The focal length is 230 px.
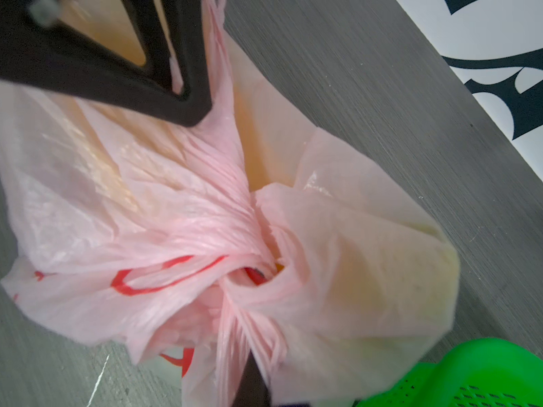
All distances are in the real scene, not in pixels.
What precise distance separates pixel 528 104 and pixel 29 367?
674mm

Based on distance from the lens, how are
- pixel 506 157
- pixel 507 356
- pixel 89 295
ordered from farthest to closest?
pixel 506 157
pixel 507 356
pixel 89 295

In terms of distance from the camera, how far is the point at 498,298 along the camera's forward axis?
0.279m

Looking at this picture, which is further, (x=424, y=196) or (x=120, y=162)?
(x=424, y=196)

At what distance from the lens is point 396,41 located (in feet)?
1.265

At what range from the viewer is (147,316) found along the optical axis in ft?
0.243

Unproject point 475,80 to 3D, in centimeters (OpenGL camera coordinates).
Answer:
(35.5, 20.1, -40.1)

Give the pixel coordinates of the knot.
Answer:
[240,271]

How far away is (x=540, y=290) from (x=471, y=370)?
0.868 ft

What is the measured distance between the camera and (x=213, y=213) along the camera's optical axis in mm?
81

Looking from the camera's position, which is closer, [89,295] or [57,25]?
[57,25]

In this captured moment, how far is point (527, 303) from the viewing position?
285 millimetres

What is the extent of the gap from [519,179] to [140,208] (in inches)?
19.75

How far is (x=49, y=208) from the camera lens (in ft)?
0.261

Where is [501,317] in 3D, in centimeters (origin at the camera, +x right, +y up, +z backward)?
(27.3, -12.8, -27.2)

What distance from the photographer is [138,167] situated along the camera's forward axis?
81mm

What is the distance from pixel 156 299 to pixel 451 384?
18.0cm

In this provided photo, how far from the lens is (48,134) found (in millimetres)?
80
